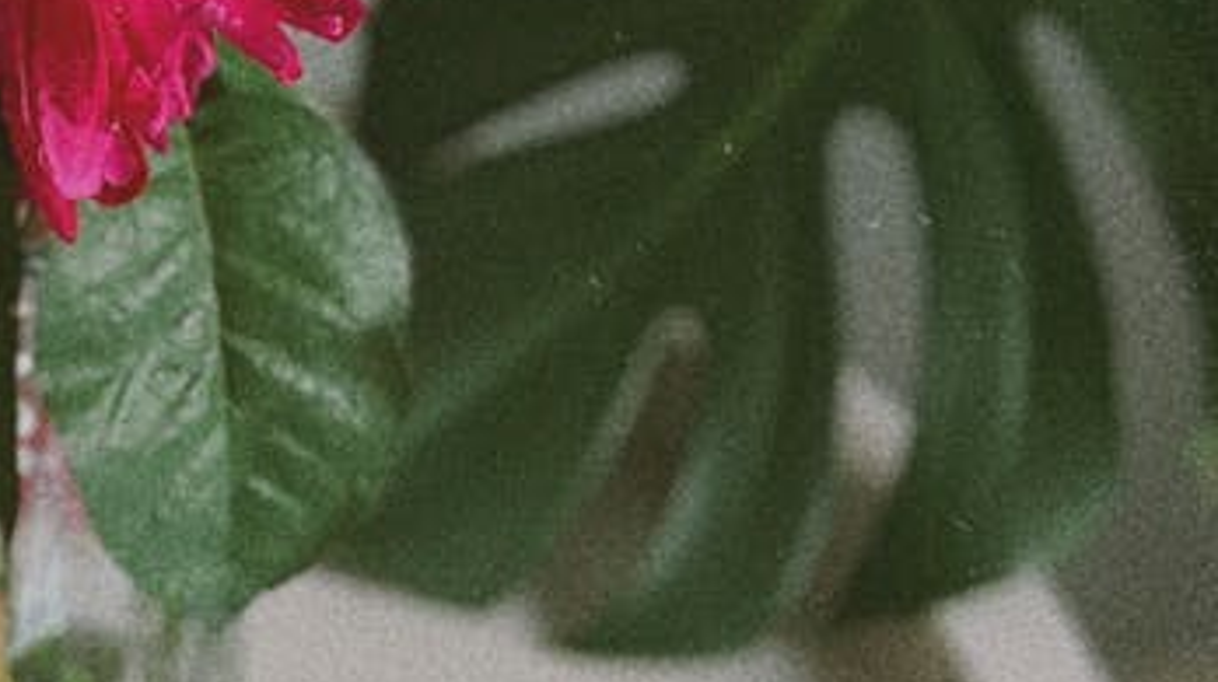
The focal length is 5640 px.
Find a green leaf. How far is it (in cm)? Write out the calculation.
Position in the image: (232, 344)
Opposite edges: (190, 610), (267, 78)
Size in the image = √((267 − 190)² + (610 − 78)²) = 538 px
Actual size ≈ 8.8 cm
Distance from the camera = focal length × actual size / size in the image = 5640 × 8.8 / 538 = 92.3 cm
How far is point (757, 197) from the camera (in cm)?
128.3
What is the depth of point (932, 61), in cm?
128.4
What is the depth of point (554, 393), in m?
1.27
